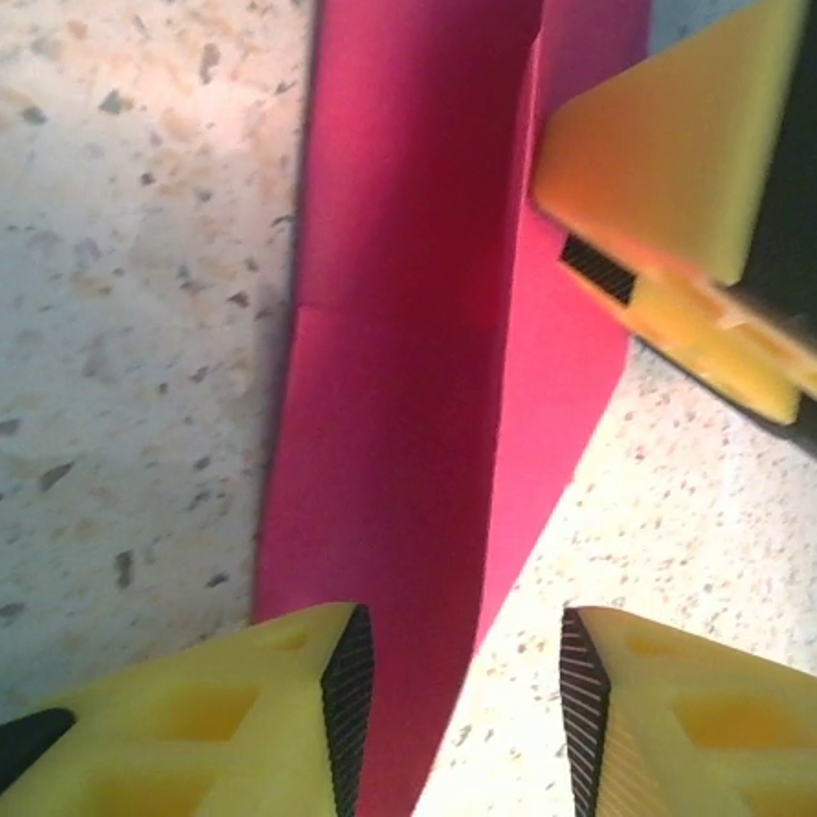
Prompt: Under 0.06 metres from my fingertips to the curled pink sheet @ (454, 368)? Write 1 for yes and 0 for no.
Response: 1

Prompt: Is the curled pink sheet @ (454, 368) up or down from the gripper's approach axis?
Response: up

